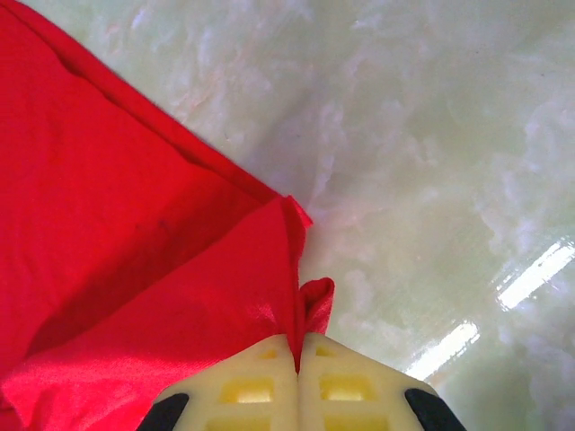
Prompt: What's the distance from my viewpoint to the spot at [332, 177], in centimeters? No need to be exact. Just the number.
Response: 19

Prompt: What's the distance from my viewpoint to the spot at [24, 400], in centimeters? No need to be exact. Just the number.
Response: 27

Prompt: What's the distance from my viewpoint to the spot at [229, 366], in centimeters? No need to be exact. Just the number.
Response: 7

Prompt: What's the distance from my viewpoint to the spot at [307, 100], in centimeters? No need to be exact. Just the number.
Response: 19

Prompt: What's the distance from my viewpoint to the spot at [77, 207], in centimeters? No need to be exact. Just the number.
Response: 25

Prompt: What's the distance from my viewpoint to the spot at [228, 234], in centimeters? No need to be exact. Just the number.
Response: 21

